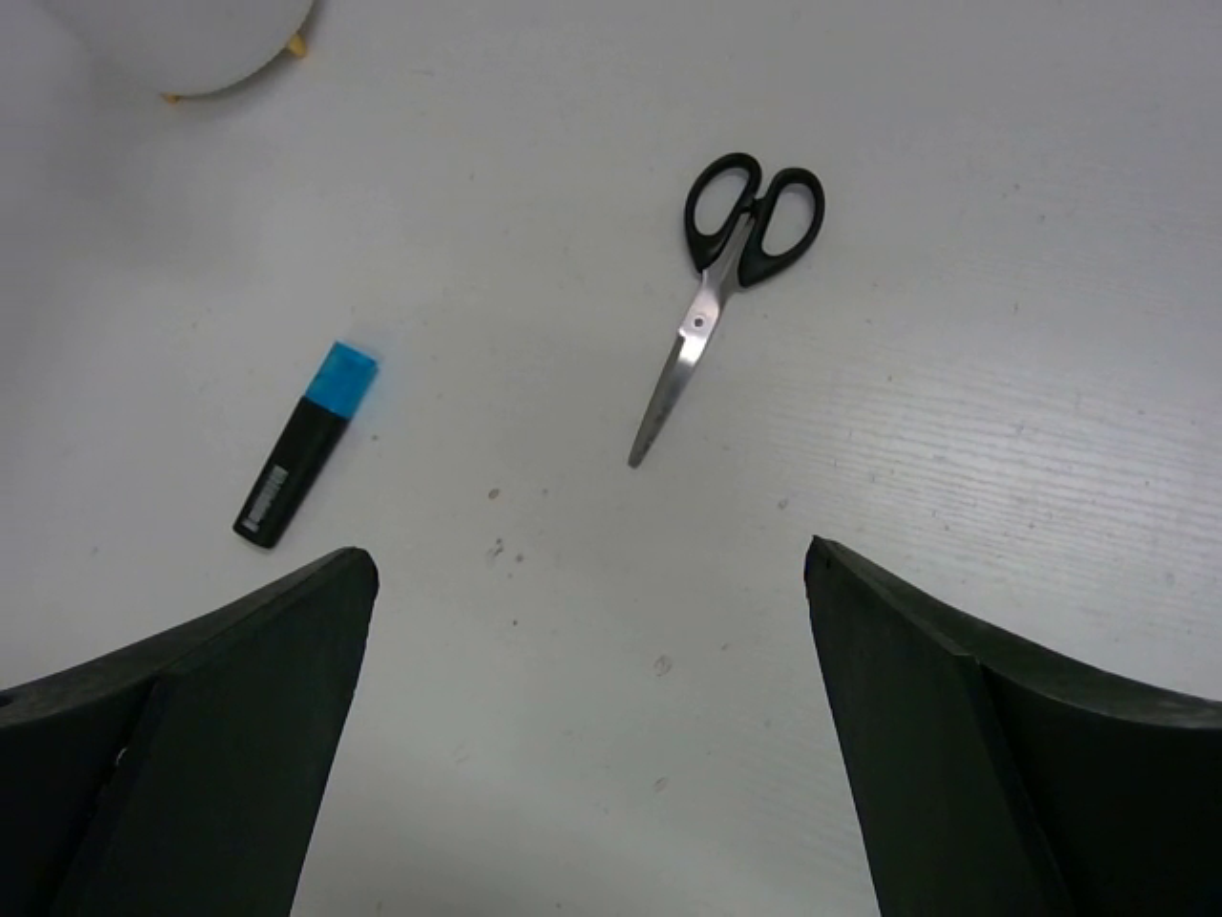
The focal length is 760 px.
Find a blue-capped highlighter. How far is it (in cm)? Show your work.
Location: (319, 419)
Edges: (250, 541), (358, 352)
Apparent span = sqrt((358 - 250)^2 + (541 - 352)^2) = 218 px
True span ≈ 10.3 cm
Depth = focal length * true span / apparent span = 760 * 10.3 / 218 = 35.9 cm
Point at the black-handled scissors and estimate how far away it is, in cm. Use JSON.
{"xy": [732, 258], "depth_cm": 34.7}
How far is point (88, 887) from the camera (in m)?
0.07
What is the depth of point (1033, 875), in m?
0.07
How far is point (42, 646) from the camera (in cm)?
37.8
